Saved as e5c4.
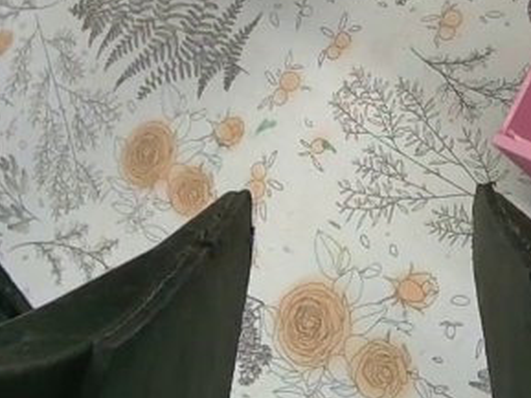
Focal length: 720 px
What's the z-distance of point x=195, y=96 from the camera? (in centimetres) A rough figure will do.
~42 cm.
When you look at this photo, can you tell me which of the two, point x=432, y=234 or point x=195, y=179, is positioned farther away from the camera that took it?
Point x=195, y=179.
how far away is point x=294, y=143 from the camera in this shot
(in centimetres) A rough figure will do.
~38 cm.
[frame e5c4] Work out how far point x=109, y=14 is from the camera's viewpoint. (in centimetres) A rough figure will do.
~48 cm.
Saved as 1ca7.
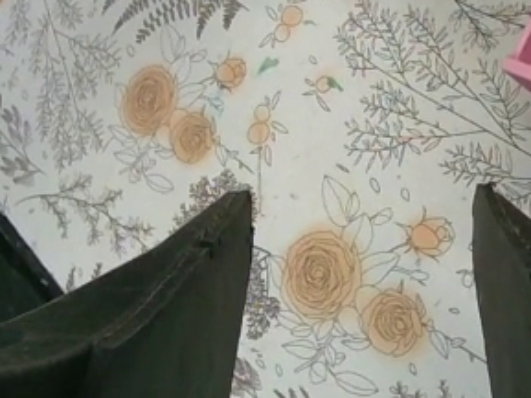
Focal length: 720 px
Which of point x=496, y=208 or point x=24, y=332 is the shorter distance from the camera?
Point x=24, y=332.
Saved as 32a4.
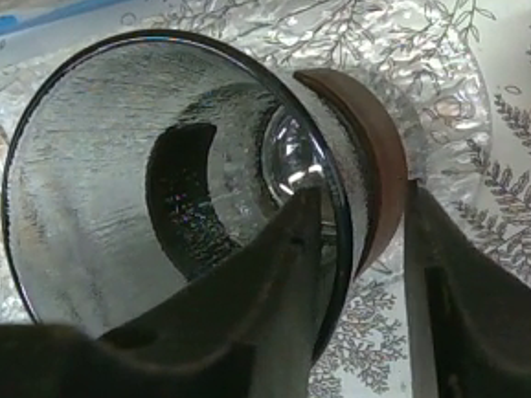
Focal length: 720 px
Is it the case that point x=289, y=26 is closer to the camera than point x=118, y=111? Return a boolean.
False
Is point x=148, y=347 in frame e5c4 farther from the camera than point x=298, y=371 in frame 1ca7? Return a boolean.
False
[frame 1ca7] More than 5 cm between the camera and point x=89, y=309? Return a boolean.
True
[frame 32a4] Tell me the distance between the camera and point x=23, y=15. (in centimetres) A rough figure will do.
~27 cm.
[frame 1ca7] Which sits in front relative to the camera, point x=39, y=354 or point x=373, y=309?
Point x=39, y=354.
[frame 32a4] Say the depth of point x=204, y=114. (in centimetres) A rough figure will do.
~20 cm.
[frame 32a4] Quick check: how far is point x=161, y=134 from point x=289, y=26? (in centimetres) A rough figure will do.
~8 cm.
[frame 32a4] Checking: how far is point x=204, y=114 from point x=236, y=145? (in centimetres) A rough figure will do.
~2 cm.
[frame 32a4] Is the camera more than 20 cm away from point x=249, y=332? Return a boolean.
False
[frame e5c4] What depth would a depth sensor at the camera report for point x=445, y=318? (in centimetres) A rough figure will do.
~32 cm.
